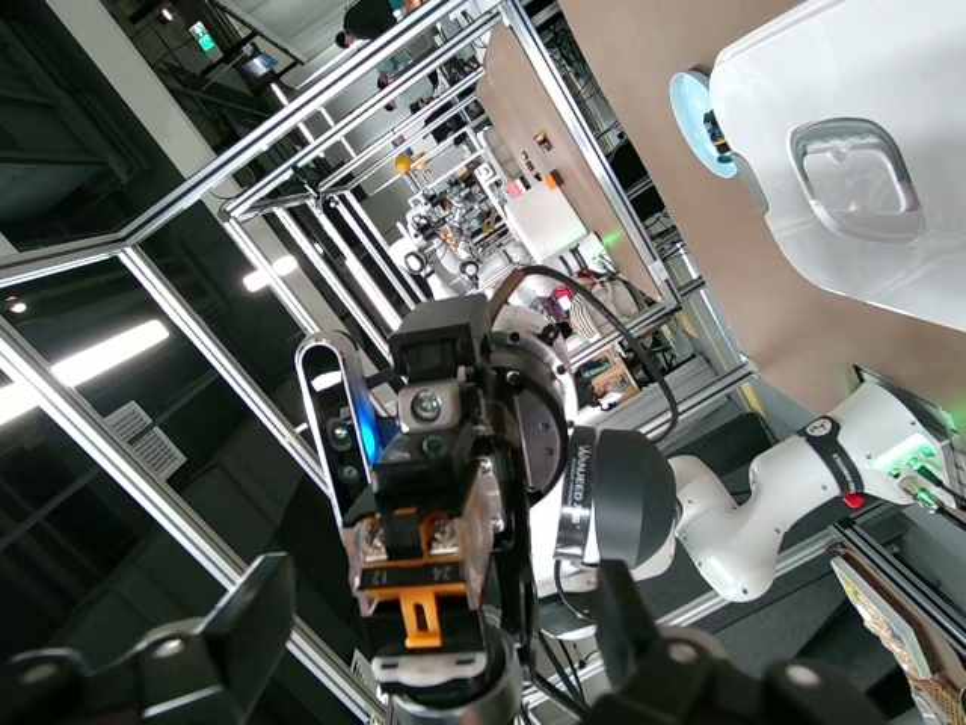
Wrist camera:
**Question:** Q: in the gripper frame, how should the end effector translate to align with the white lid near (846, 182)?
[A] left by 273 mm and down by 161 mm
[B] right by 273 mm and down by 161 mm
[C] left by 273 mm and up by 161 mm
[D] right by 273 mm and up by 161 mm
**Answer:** [D]

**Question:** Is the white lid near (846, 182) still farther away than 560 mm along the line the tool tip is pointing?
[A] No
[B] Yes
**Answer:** [A]

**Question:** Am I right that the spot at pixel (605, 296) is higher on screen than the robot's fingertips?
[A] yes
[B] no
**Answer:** [A]

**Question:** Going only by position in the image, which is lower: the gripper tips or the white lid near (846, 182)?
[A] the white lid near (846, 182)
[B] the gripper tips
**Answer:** [B]

